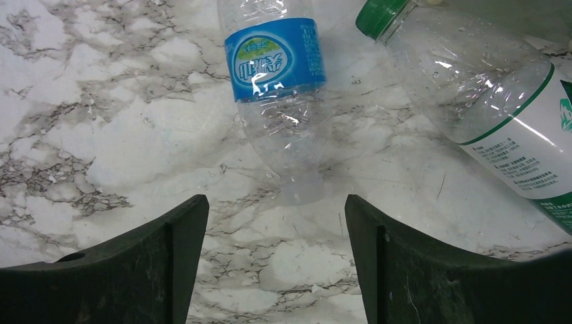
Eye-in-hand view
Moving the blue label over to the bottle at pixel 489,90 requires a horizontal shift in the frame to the right.
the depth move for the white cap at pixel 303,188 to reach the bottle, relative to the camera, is closer
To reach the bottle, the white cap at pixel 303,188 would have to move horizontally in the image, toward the right.
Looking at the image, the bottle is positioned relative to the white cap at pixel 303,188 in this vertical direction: up.
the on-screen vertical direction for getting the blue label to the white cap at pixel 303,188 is down
